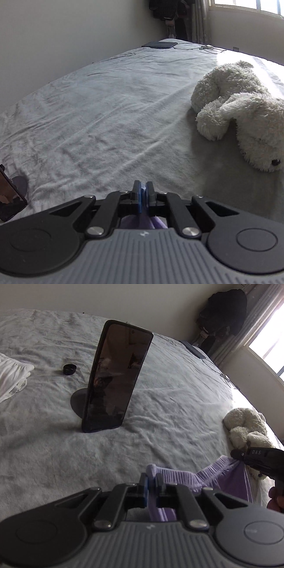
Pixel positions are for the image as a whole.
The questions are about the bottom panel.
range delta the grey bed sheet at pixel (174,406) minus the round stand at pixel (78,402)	142 mm.
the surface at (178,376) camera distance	594 mm.
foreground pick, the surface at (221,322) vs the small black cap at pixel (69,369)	The small black cap at pixel (69,369).
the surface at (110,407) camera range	243 mm.
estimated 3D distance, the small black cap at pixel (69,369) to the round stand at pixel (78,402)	89 mm.
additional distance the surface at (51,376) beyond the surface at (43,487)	123 mm.
